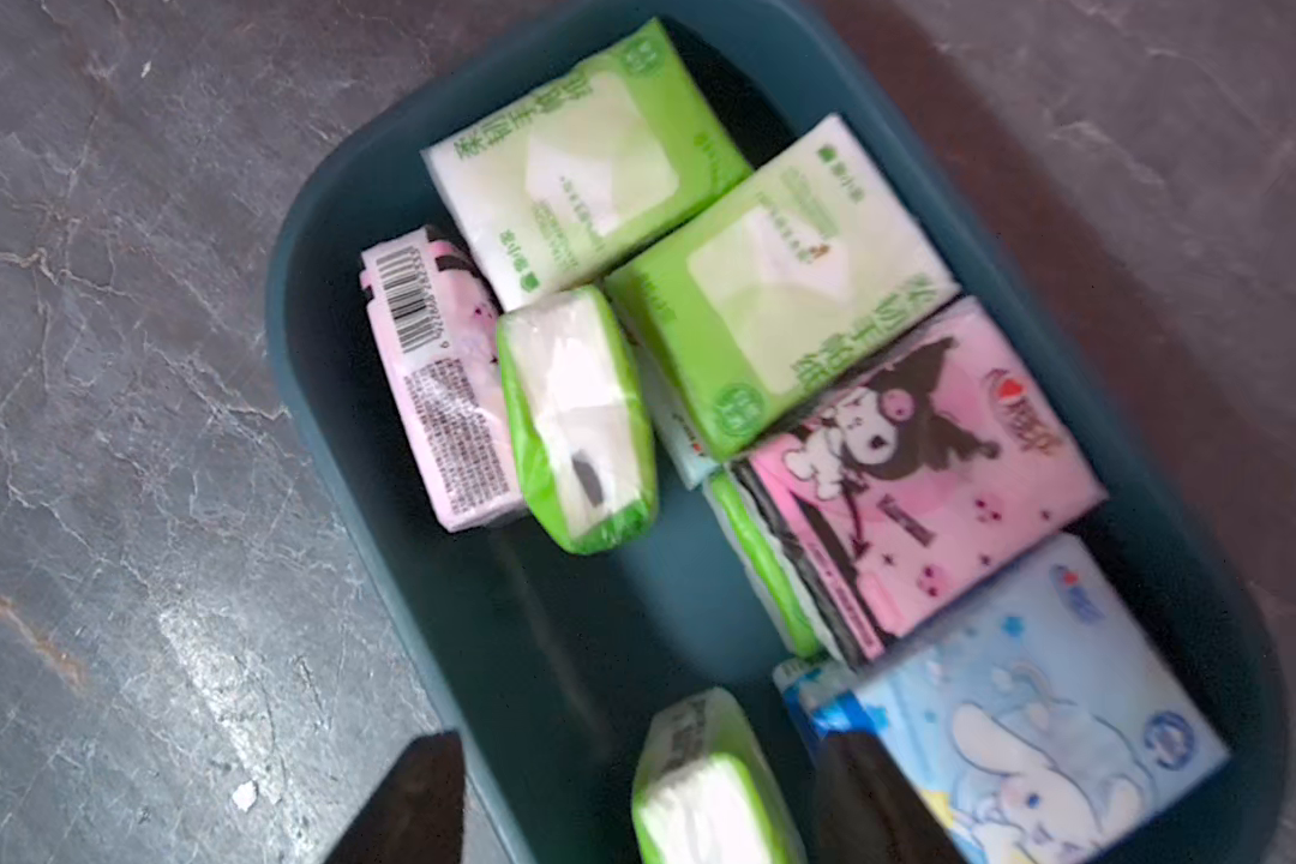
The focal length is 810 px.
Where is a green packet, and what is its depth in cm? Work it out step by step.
Pixel: (601, 161)
Edge pixels: (467, 238), (706, 102)
Span in pixels = √((706 − 467)² + (238 − 102)²) = 275 px
Physical span ≈ 7.1 cm
Depth = focal length × physical span ÷ span in pixels = 810 × 7.1 ÷ 275 = 20.9 cm
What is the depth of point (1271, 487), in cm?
24.1
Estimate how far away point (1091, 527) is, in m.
0.199
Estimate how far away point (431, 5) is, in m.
0.293
